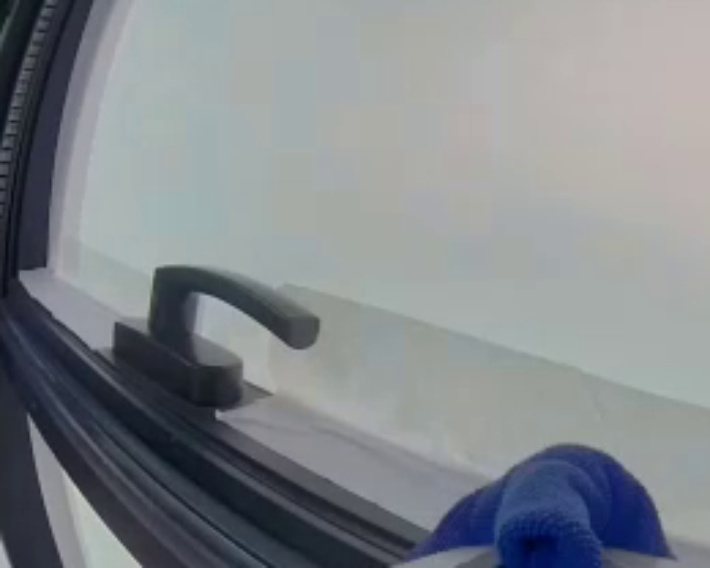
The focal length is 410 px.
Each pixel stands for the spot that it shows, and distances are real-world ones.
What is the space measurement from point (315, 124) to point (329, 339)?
10.8 centimetres

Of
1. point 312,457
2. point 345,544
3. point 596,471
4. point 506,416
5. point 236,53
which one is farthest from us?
point 236,53

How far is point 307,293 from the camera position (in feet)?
0.710

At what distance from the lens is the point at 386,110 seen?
0.626 ft

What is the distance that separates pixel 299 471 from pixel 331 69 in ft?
0.621

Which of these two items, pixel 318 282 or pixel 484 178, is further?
pixel 318 282

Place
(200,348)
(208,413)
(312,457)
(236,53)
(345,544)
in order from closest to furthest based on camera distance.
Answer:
1. (345,544)
2. (312,457)
3. (208,413)
4. (200,348)
5. (236,53)

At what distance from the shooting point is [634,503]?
0.268 ft

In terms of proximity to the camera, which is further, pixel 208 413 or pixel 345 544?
pixel 208 413

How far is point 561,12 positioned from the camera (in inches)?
5.50

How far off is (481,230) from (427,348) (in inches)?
2.09

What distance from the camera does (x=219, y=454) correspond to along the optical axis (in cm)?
17.1

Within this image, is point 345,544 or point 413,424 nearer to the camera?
point 345,544

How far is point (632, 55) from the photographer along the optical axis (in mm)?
120

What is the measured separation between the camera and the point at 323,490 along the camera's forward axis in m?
0.146

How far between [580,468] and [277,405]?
0.161 m

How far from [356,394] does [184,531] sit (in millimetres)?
92

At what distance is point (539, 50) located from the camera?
14.5 cm

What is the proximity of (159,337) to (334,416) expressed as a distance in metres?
0.112

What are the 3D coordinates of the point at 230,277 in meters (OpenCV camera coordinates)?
(-0.058, -0.004, 0.209)

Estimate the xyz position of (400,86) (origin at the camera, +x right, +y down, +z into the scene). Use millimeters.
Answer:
(15, -90, 187)

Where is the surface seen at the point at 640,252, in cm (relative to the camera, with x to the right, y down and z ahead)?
(9.2, -1.4, 11.5)

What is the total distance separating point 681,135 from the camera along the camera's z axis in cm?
10.8
